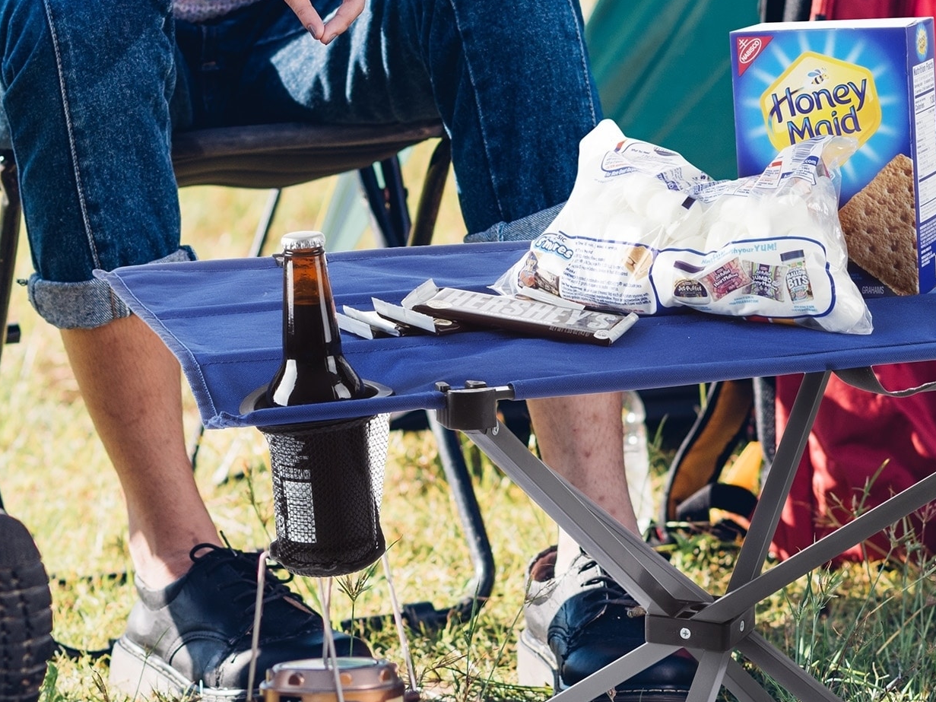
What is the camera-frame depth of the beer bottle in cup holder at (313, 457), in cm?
271.0
